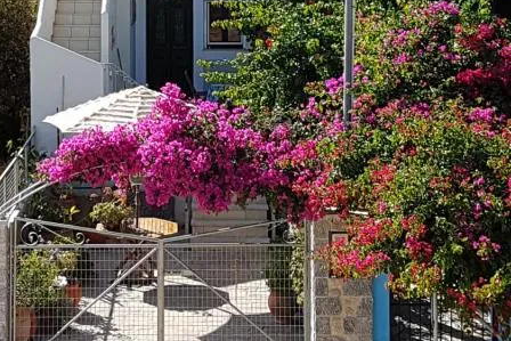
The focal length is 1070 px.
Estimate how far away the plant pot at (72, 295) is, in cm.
1321.9
